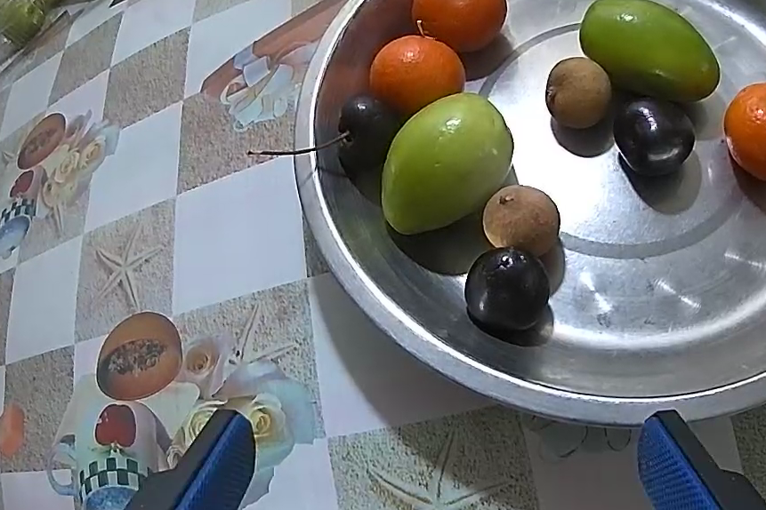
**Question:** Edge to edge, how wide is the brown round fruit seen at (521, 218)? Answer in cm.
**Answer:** 2.5 cm

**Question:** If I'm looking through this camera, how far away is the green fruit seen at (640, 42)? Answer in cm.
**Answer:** 17.8 cm

